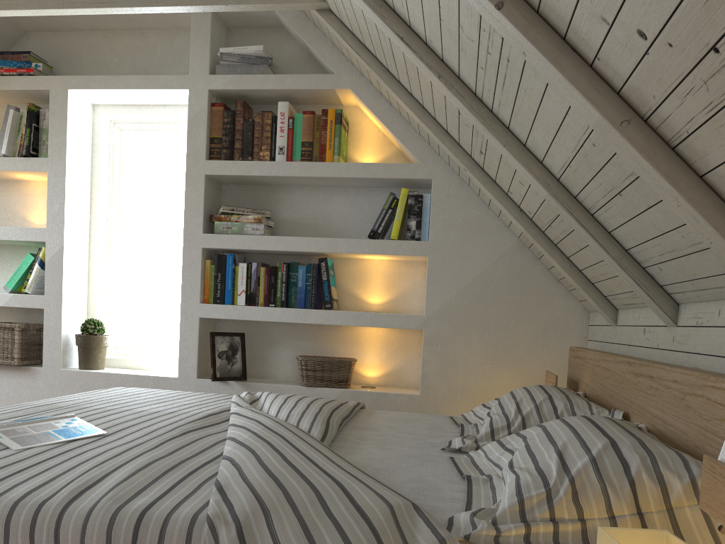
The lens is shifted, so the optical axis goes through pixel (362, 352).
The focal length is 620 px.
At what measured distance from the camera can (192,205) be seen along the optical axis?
9.40 feet

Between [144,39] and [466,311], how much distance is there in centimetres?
209

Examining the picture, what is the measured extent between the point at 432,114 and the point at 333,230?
0.92 metres

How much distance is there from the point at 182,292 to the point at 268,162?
2.35 ft

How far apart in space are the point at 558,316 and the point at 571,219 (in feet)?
3.63

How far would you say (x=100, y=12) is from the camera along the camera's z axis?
236 cm

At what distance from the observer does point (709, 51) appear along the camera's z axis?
0.73 metres

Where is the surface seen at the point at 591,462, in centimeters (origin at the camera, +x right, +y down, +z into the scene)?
(37, 18, 101)

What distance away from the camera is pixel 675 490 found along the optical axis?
950 mm

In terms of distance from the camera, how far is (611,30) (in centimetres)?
87

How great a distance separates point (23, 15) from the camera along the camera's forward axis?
2418 millimetres

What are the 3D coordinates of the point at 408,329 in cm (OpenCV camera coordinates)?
(22, -11, 294)

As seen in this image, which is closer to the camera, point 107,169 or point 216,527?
point 216,527

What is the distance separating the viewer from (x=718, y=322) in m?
1.30

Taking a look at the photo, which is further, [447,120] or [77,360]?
[77,360]

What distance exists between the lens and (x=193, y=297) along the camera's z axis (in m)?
2.88

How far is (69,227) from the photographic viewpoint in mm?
3002

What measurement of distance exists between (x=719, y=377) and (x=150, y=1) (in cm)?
229

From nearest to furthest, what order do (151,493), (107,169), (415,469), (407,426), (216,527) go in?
(216,527) < (151,493) < (415,469) < (407,426) < (107,169)

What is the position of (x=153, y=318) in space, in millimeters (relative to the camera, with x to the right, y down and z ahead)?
(-1111, -184, 3306)

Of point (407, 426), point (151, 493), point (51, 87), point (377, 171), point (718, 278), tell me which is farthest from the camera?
point (51, 87)

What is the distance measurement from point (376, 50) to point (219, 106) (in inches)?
39.7

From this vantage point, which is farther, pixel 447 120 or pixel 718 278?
pixel 447 120
